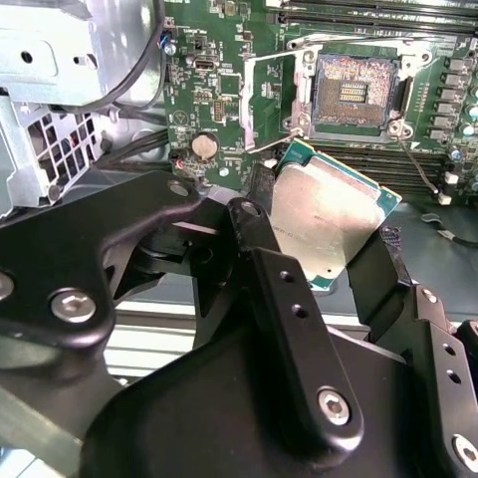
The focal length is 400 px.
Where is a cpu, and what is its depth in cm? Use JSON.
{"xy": [326, 211], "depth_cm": 14.3}
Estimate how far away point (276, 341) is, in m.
0.07
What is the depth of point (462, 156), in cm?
32.0
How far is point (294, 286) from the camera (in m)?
0.09
